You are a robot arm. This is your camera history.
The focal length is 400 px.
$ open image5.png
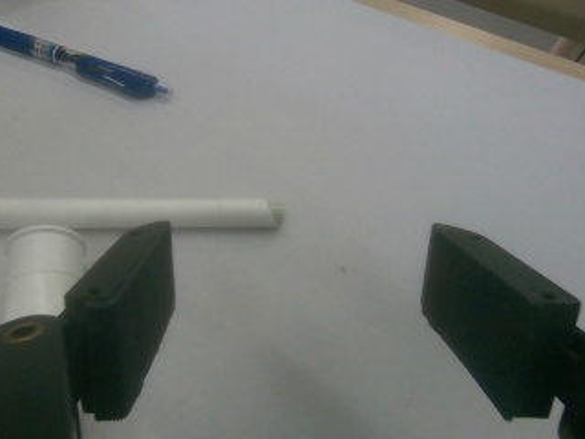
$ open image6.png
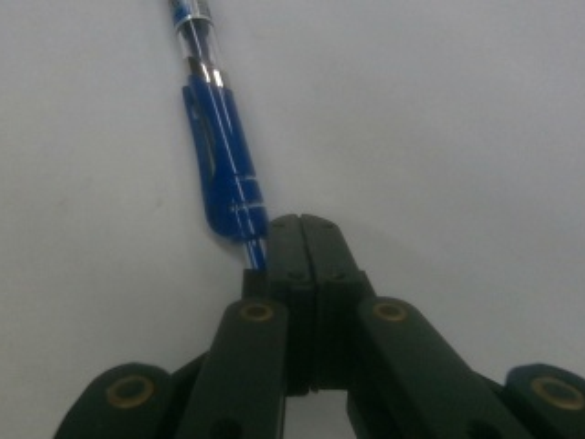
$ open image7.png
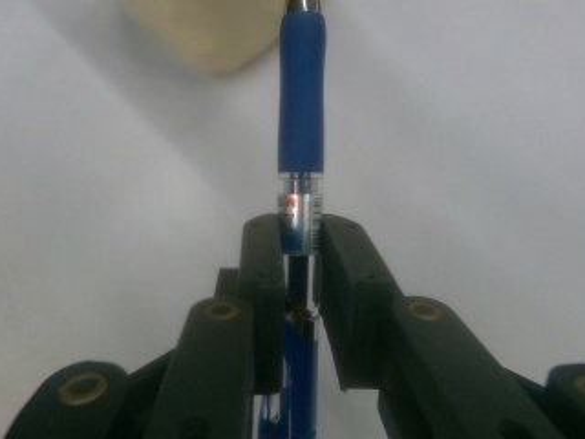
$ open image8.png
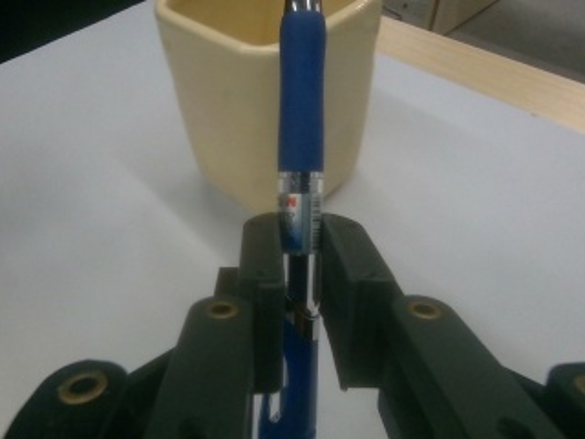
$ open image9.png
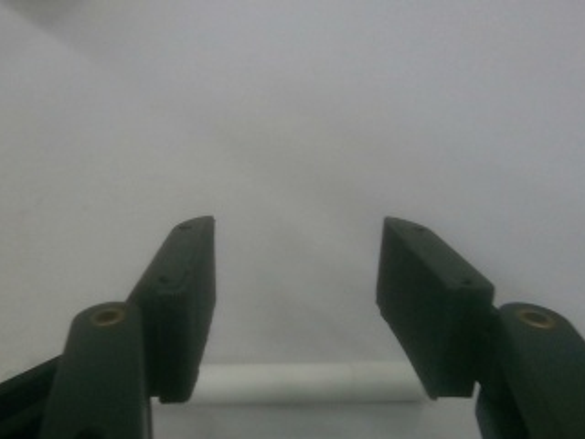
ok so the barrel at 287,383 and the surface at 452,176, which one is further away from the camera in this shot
surface at 452,176

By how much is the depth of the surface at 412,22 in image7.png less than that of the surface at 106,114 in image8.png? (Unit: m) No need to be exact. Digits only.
0.12

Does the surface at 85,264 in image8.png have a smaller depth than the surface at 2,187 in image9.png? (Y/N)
N

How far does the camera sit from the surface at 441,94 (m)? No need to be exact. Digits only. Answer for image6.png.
0.13

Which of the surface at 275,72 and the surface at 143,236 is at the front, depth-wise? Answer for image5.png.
surface at 143,236

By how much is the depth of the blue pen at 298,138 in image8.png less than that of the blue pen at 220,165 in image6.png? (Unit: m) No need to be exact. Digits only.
0.02

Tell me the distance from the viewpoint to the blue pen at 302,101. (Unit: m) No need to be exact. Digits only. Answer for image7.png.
0.08

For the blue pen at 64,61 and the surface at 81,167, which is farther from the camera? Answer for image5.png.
blue pen at 64,61

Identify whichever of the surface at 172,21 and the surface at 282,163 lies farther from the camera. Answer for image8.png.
surface at 172,21

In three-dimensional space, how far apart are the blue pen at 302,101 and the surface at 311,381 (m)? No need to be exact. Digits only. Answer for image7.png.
0.06

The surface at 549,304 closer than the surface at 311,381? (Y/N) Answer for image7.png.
N

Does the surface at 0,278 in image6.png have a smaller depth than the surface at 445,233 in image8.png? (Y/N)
Y

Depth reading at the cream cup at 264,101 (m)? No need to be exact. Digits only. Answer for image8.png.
0.16

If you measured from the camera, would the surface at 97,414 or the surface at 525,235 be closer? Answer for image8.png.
surface at 97,414

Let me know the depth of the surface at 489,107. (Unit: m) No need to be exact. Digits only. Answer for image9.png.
0.20

